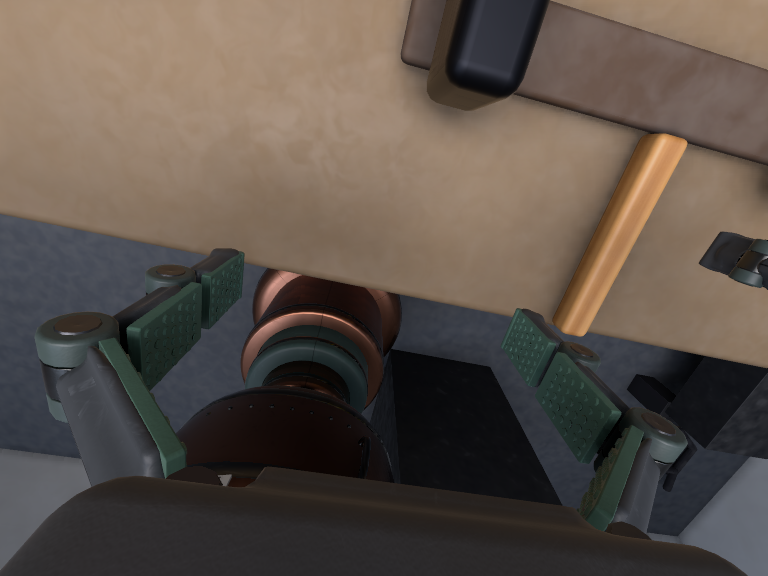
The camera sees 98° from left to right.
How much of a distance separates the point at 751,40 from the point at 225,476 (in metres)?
0.719

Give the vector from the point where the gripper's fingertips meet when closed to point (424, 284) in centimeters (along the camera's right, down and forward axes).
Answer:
(5.5, -1.2, 27.3)

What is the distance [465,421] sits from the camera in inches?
43.33

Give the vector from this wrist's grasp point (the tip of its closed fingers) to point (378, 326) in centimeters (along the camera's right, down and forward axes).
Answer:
(-1.5, 10.6, 80.3)

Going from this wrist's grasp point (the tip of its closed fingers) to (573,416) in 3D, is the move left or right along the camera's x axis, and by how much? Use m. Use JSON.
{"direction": "right", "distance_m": 0.070}

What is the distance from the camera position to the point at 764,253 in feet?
0.626

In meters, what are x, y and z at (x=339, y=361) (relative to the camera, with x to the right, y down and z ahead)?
(-0.102, 0.168, 0.757)

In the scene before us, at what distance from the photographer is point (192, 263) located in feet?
4.050

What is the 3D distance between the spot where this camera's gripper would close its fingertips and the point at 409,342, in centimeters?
124.8

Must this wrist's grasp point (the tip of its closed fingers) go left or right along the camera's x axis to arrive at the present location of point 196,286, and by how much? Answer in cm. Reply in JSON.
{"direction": "left", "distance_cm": 6.5}

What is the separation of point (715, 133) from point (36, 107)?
729 mm

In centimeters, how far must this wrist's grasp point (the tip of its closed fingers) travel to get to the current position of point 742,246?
23.2

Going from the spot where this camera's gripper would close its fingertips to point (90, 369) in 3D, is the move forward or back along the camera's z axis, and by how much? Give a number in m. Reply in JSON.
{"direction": "back", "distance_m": 0.092}

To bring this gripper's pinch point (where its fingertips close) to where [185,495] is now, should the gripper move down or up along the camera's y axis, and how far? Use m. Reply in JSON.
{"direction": "down", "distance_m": 0.017}

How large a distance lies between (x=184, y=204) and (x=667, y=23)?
55.6cm

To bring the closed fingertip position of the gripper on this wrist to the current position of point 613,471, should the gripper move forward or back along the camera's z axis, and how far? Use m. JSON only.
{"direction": "back", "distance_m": 0.088}

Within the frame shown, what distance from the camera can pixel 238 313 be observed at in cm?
132.0

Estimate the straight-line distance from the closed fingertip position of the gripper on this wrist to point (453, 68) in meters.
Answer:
0.180

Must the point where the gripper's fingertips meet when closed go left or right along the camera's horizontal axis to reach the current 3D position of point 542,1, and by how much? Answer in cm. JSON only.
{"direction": "right", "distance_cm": 10.5}

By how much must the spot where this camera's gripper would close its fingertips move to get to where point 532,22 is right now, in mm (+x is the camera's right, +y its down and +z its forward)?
(100, -184, 50)
